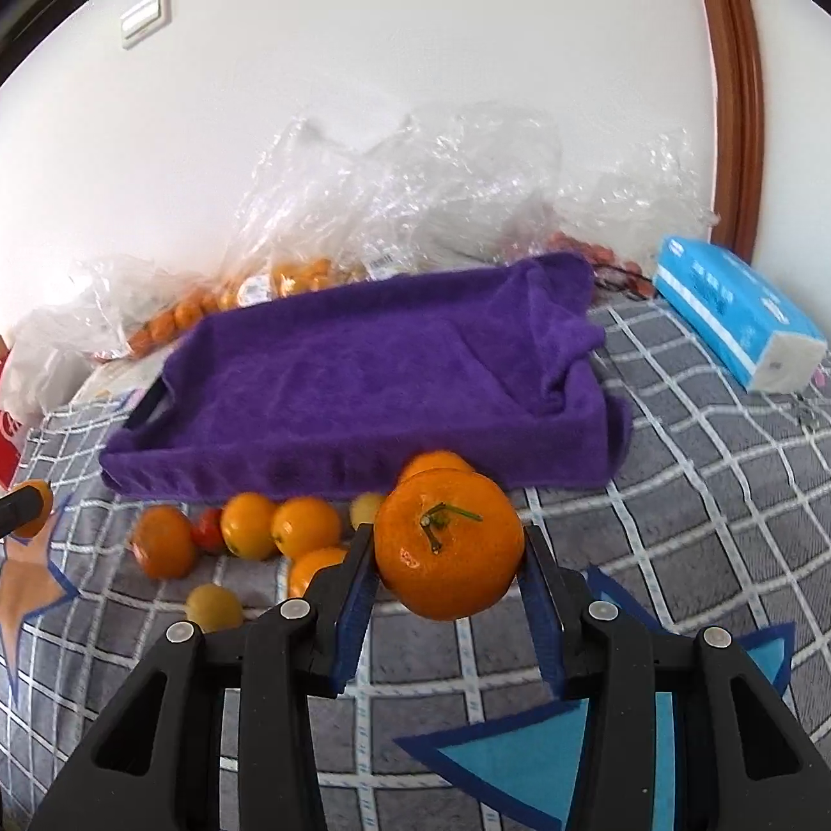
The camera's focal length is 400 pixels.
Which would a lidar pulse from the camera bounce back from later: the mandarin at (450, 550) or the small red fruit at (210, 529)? the small red fruit
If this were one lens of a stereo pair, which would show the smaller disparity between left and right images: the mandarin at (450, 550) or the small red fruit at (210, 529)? the small red fruit
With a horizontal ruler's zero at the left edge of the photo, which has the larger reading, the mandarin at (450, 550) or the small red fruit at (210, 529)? the mandarin
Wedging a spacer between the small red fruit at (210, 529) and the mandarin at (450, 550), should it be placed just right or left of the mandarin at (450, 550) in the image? left
